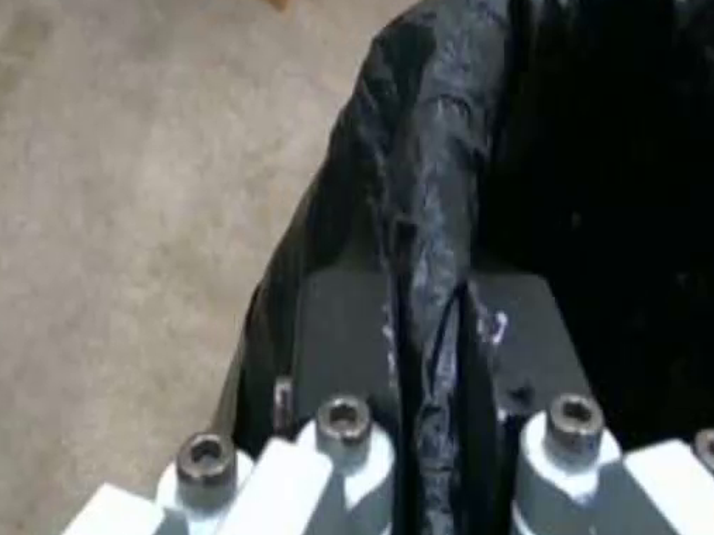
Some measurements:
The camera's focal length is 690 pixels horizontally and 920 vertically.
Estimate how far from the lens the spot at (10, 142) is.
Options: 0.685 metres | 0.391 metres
0.685 metres
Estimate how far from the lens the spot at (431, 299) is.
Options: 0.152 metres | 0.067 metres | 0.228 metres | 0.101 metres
0.101 metres
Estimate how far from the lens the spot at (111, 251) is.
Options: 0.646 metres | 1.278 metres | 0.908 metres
0.646 metres
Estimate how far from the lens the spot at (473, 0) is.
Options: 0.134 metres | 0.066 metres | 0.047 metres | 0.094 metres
0.134 metres
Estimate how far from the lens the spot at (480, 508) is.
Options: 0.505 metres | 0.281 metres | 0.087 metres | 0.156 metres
0.087 metres
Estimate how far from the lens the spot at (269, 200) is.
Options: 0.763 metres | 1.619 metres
0.763 metres
